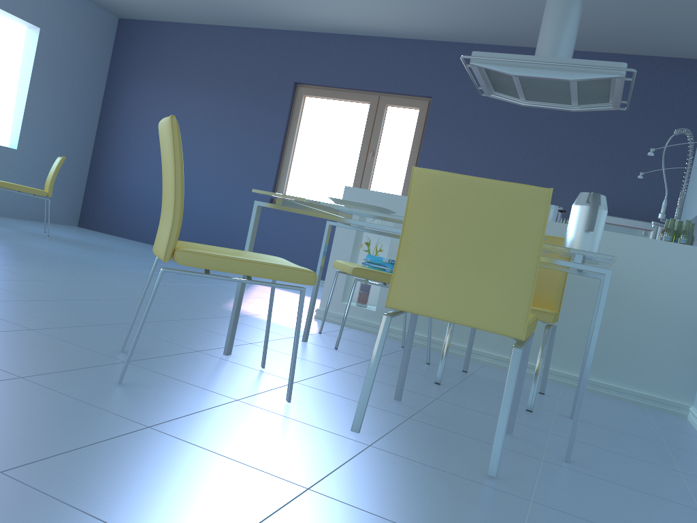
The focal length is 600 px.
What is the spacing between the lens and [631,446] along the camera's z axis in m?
2.05

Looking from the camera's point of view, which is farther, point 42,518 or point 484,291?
point 484,291

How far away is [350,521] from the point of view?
1053 mm

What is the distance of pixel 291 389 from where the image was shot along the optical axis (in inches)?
66.3

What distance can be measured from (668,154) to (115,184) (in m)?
5.69

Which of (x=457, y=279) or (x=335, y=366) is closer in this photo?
(x=457, y=279)

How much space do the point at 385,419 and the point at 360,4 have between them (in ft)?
14.3

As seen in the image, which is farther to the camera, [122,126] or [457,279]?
[122,126]

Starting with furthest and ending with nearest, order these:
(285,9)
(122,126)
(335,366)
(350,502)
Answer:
1. (122,126)
2. (285,9)
3. (335,366)
4. (350,502)

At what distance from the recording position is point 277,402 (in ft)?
5.53

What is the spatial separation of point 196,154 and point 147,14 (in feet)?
5.56

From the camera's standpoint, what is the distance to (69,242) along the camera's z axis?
506 cm

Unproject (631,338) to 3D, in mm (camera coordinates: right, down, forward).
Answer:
(1378, 376, 2935)

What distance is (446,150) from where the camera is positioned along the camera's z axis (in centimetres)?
557

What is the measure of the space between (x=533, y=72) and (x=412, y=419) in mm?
2165

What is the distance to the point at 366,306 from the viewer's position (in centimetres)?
349

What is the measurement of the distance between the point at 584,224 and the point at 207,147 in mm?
5183

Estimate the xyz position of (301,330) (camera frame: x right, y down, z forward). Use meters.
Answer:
(-0.24, 0.34, 3.01)

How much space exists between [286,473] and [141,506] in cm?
32

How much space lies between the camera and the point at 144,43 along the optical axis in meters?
6.93

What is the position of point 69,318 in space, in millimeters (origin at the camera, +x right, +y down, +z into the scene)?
(-1011, 206, 2185)

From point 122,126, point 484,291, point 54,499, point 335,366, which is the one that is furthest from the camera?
point 122,126

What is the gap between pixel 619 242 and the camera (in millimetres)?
2977
